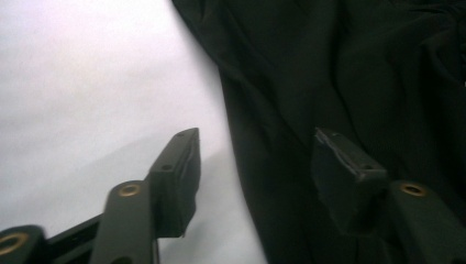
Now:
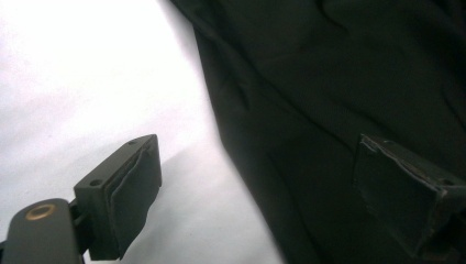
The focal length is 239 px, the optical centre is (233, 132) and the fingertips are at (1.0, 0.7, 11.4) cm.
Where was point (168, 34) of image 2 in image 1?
[193, 72]
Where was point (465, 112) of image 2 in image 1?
out of view
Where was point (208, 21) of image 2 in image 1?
[234, 64]
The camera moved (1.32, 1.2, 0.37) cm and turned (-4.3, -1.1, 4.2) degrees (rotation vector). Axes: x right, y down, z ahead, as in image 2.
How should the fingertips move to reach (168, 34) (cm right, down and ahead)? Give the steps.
In image 1: (193, 72)
Lens distortion: small
Without the rotation = (193, 72) rotated by (4.3, 1.1, -4.2) degrees = (192, 56)
Disparity in x = 192 - 168 = 24 px
Pixels from centre = 192 - 233 = -41 px
Depth = (focal length · move right - pixels from centre · move ahead) / disparity = (239 · 1.32 - (-41) · 0.37) / 24 = (315.48 - (-15.17)) / 24 = 330.65 / 24 = 13.8 cm
Right of the camera = (x - centre x) · depth / focal length = (168 - 233) · 13.8 / 239 = -3.8 cm
Down from the camera = (y - centre y) · depth / focal length = (34 - 132) · 13.8 / 239 = -5.7 cm
Offset = (right, down, depth) - fingertips = (-3.8, -5.7, 13.8) - (1.0, 0.7, 11.4) = (-4.8, -6.4, 2.4) cm
Between the fingers? no
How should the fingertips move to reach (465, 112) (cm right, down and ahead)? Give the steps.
In image 1: out of view, so can't triangulate
Estimated depth ≈ 15.4 cm
Right of the camera ≈ 15.1 cm
Down from the camera ≈ -1.3 cm
Offset = (right, down, depth) - fingertips = (15.1, -1.3, 15.4) - (1.0, 0.7, 11.4) = (14.1, -2.0, 4.0) cm
Between the fingers? no
